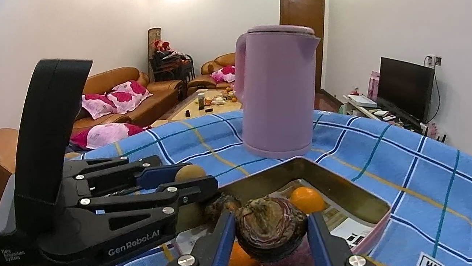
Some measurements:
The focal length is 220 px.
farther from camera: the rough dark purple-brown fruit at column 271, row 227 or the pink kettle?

the pink kettle

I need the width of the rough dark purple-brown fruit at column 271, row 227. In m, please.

0.037 m

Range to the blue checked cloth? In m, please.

0.247 m

